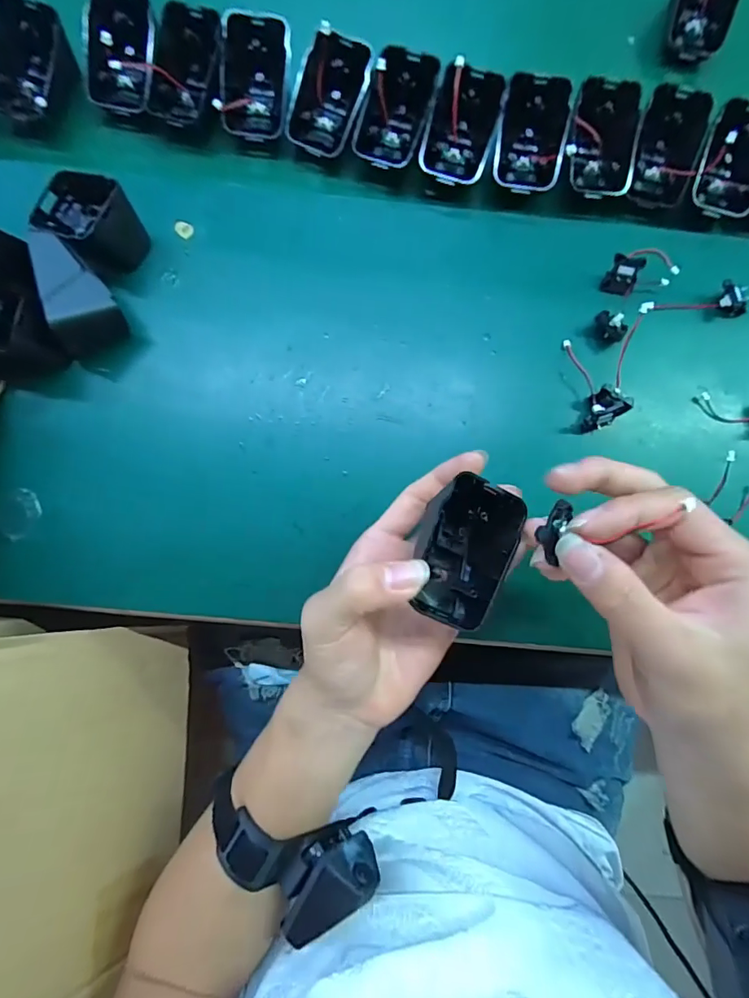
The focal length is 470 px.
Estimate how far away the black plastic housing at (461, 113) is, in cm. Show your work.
Opposite edges: (478, 69), (443, 183)
True span ≈ 8.3 cm
Span in pixels = √((478 − 443)² + (183 − 69)²) = 119 px
Depth = focal length × true span / span in pixels = 470 × 8.3 / 119 = 32.8 cm
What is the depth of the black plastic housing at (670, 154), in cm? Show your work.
Opposite edges: (684, 88), (653, 209)
True span ≈ 8.9 cm
Span in pixels = √((684 − 653)² + (209 − 88)²) = 125 px
Depth = focal length × true span / span in pixels = 470 × 8.9 / 125 = 33.5 cm
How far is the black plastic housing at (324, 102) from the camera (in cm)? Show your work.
Opposite edges: (350, 38), (310, 156)
True span ≈ 8.7 cm
Span in pixels = √((350 − 310)² + (156 − 38)²) = 125 px
Depth = focal length × true span / span in pixels = 470 × 8.7 / 125 = 32.7 cm
